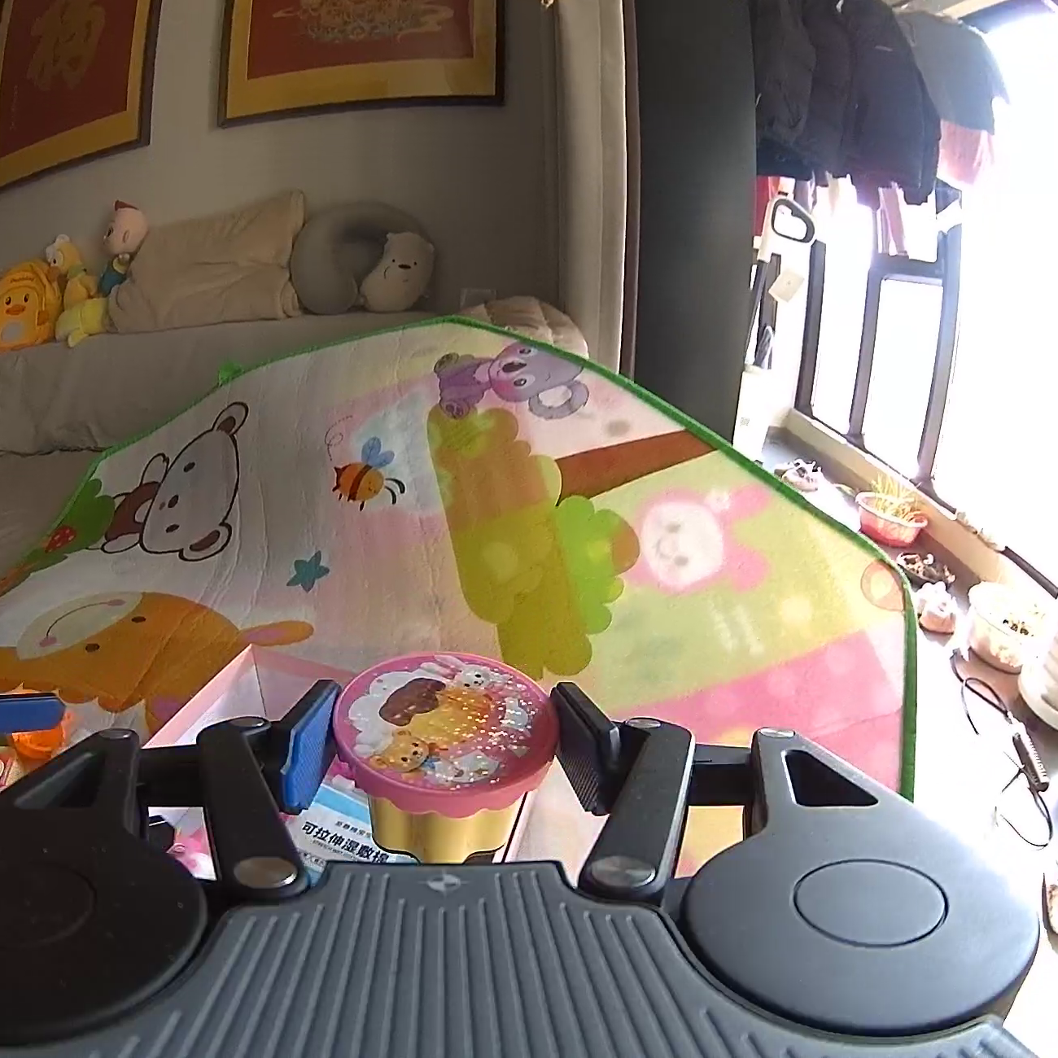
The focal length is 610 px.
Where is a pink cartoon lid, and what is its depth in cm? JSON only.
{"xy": [433, 732], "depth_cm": 11.6}
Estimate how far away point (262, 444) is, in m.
0.679
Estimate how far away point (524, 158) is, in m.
1.168
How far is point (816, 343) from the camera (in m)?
3.030
